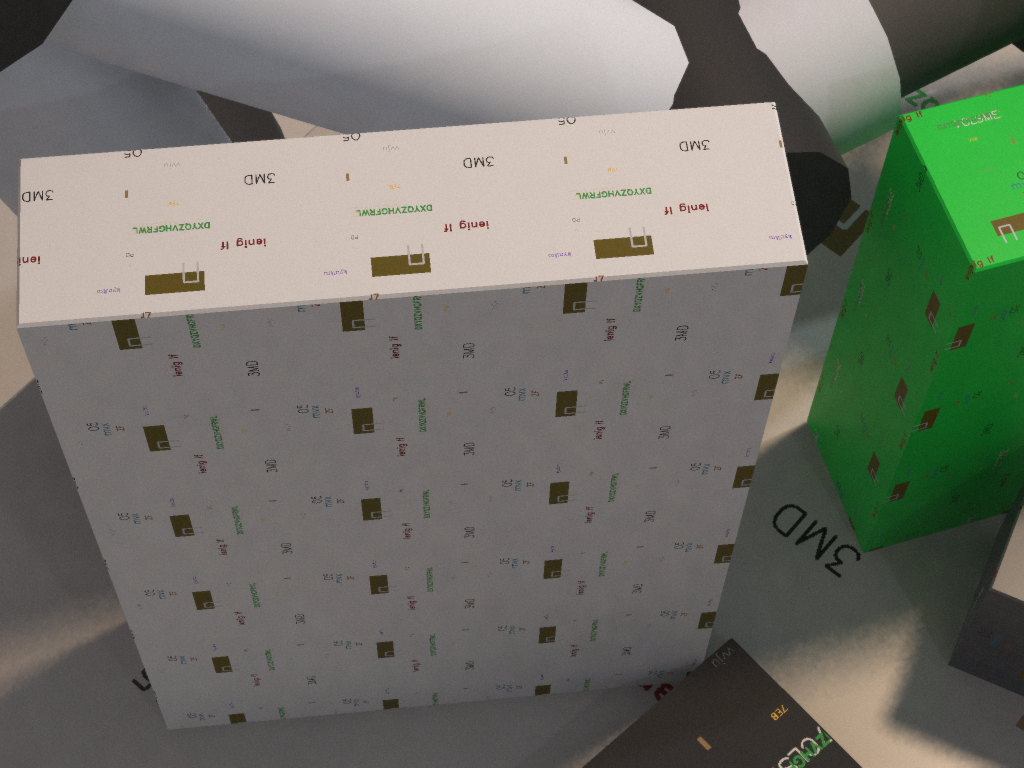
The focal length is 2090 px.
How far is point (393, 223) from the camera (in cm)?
52.3
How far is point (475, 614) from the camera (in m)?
0.695
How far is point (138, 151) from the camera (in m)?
0.532
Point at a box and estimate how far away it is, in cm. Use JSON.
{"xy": [415, 399], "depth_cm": 56.0}
